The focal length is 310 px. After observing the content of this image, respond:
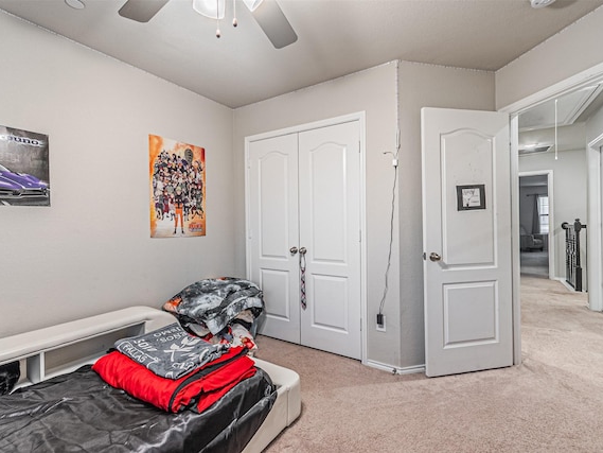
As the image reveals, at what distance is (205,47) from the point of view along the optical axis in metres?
2.25

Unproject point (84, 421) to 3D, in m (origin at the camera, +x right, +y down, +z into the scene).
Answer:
(-0.93, 0.84, 1.31)

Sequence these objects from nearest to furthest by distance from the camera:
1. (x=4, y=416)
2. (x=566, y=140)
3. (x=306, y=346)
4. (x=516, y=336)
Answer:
(x=4, y=416), (x=516, y=336), (x=306, y=346), (x=566, y=140)

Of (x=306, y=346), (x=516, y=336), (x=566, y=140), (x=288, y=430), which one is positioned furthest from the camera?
(x=566, y=140)

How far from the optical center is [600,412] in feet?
6.30

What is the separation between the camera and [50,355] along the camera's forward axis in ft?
6.43

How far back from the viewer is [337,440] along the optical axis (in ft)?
5.64

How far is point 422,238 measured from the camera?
2.51 meters

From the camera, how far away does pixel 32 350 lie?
163 centimetres

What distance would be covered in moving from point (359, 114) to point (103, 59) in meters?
2.05

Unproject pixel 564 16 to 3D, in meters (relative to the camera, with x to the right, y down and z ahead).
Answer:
(1.66, -1.33, 1.93)

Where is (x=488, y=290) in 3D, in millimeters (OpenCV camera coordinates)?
(1511, 515, 2475)

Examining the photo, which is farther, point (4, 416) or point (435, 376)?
point (435, 376)

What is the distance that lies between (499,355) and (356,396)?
1280mm

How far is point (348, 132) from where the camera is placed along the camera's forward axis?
273 centimetres

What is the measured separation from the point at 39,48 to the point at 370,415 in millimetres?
3170

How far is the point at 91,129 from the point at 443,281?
2903 millimetres

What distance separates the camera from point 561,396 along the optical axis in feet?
6.90

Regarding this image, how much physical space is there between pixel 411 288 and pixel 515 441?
1108 mm

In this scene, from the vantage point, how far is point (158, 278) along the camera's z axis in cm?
267

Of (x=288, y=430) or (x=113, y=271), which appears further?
(x=113, y=271)

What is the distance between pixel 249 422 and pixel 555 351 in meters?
2.93
